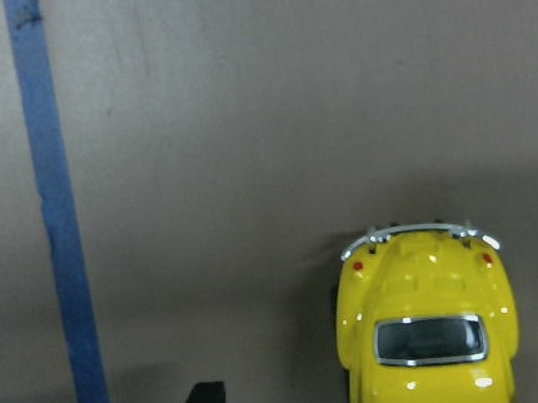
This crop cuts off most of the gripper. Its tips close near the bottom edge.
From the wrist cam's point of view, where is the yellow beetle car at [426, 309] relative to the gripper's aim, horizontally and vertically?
Right by 0.8 cm / up by 3.2 cm.
